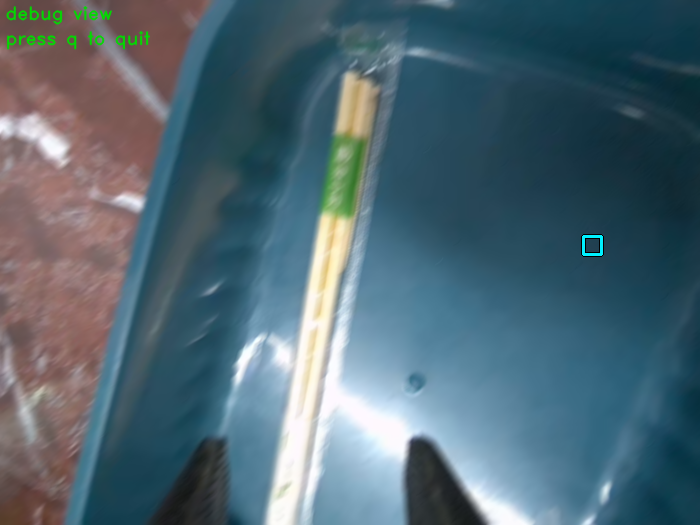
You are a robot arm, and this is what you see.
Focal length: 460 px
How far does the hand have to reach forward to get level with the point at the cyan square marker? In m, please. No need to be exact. 0.06
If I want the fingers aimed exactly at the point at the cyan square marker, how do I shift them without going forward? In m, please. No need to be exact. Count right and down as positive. 0.09, -0.01
